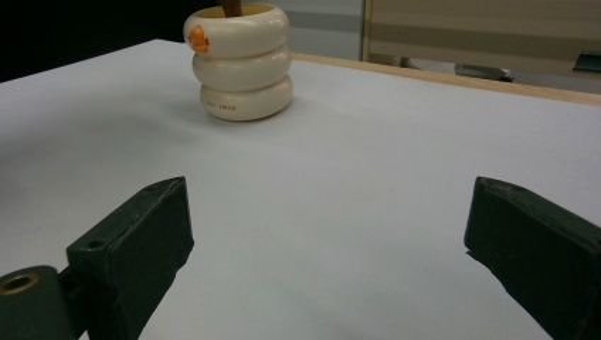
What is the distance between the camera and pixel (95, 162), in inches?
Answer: around 10.8 inches
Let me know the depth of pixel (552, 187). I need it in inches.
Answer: around 8.5 inches
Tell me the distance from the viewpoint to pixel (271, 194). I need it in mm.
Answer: around 228 millimetres
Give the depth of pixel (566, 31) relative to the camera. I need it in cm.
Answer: around 105.8 centimetres
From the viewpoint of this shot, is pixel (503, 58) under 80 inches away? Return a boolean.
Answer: true
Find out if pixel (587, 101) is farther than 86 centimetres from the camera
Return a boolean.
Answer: false
